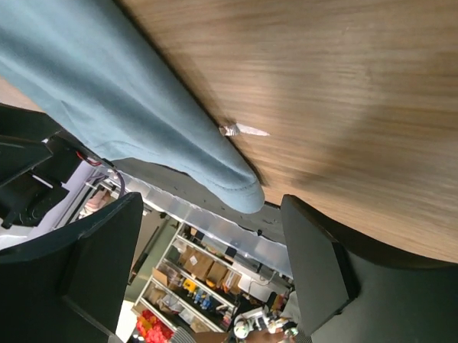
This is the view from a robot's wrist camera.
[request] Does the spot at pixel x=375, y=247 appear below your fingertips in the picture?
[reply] yes
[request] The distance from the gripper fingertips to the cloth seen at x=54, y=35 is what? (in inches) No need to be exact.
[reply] about 4 in
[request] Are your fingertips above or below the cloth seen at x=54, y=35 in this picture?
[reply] below
